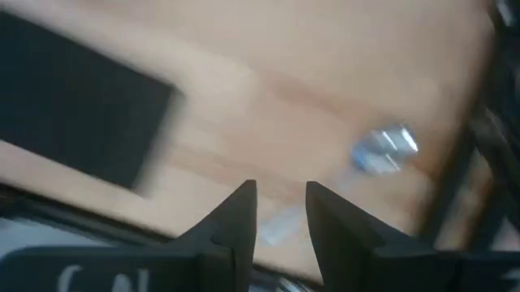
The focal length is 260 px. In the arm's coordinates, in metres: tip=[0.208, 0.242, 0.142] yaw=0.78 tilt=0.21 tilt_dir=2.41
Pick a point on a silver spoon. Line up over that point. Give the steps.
Silver spoon: pixel (384, 152)
Spot straight below the gripper: (272, 141)
Error right in the image ≈ 0.116 m
Error up in the image ≈ -0.011 m
Image right, in the arm's axes = (cos(yaw), sin(yaw)) = (cos(0.78), sin(0.78)) = (0.711, 0.703)
Image up, in the arm's axes = (-sin(yaw), cos(yaw)) = (-0.703, 0.711)
Move = error right · image right + error up · image up = 0.116 · (0.711, 0.703) + (-0.011) · (-0.703, 0.711) = (0.090, 0.074) m
Target = tip + move = (0.208, 0.242) + (0.090, 0.074) = (0.298, 0.316) m
Distance to move = √(0.090² + 0.074²) = 0.117 m
Lined up before moving (within 0.02 m)? 0.117 ≥ 0.02, so no
